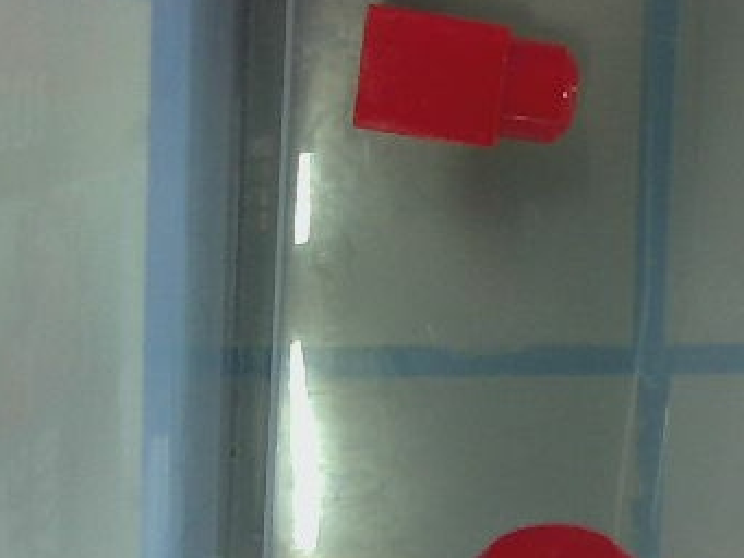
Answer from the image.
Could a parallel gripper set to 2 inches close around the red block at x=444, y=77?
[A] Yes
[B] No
A

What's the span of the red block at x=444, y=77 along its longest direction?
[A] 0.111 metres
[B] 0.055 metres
B

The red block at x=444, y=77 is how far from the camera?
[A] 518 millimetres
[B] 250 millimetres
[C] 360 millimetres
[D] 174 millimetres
B

